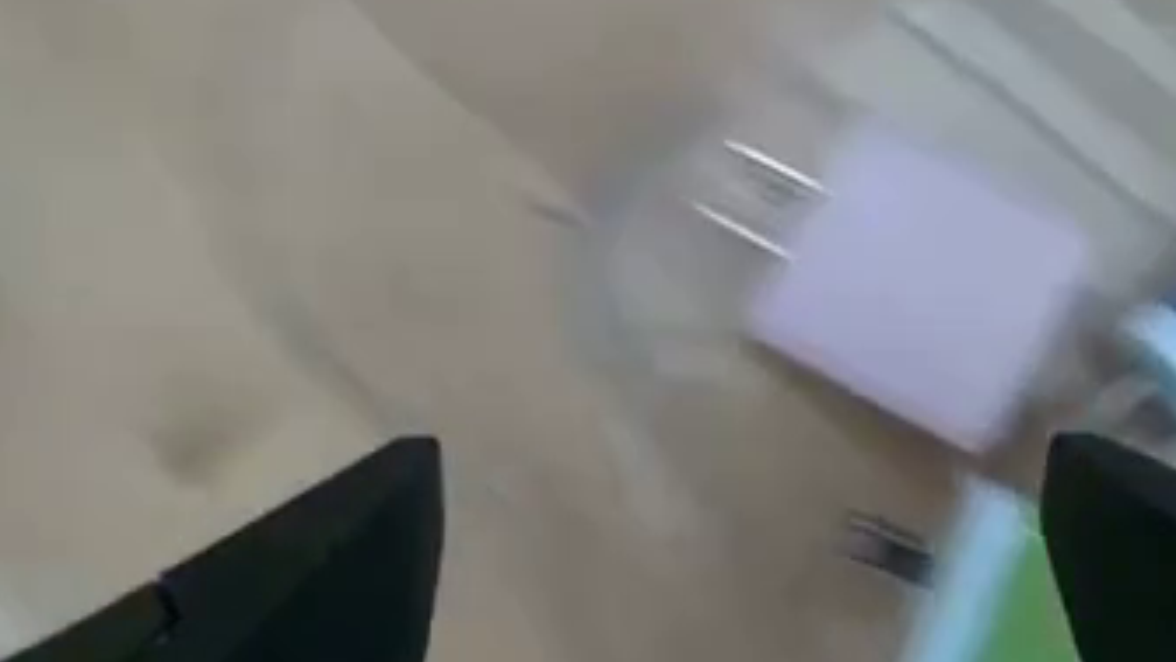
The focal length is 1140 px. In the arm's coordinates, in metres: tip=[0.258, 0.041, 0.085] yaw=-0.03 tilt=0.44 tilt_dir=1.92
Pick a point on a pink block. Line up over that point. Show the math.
Pink block: at (915, 299)
Where the gripper would land: (799, 419)
Gap right in the picture ≈ 0.019 m
Gap up in the picture ≈ 0.021 m
Picture right, in the arm's axes = (cos(yaw), sin(yaw)) = (cos(-0.03), sin(-0.03)) = (1.000, -0.030)
Picture up, in the arm's axes = (-sin(yaw), cos(yaw)) = (0.030, 1.000)
Move = gap right × picture right + gap up × picture up = 0.019 × (1.000, -0.030) + 0.021 × (0.030, 1.000) = (0.020, 0.020) m
Target = tip + move = (0.258, 0.041) + (0.020, 0.020) = (0.278, 0.061) m
Distance to move = √(0.020² + 0.020²) = 0.028 m
Lined up before moving (within 0.02 m)? 0.028 ≥ 0.02, so no
